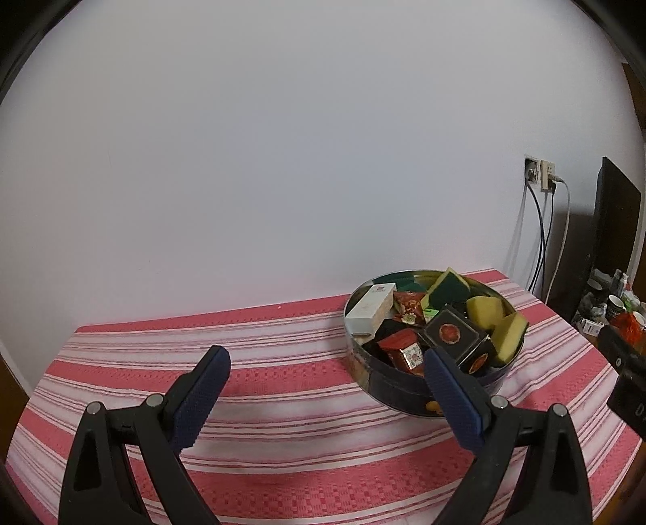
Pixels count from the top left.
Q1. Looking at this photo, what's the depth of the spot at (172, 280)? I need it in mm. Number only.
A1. 437

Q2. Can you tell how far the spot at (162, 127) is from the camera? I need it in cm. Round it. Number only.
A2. 31

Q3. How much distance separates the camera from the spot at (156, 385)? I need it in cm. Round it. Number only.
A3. 31

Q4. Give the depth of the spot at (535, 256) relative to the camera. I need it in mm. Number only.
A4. 584

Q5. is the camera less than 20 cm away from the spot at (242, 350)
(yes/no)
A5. no

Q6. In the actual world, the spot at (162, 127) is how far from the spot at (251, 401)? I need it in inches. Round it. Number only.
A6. 18

